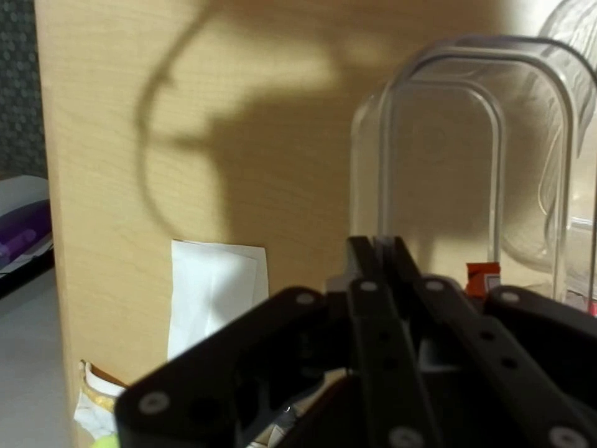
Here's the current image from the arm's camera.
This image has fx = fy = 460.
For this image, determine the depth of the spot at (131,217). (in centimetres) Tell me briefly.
It's 45.2 centimetres away.
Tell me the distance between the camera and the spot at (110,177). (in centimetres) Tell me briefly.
It's roughly 44.5 centimetres from the lens.
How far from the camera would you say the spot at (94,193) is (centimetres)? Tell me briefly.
Somewhere near 45.8 centimetres.
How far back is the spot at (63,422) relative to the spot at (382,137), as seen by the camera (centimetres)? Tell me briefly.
Approximately 71.1 centimetres.
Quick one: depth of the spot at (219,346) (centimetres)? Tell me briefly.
Roughly 10.1 centimetres from the viewpoint.
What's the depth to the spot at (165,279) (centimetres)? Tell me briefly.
Around 46.4 centimetres.
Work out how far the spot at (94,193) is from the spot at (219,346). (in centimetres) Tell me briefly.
It comes to 40.7 centimetres.
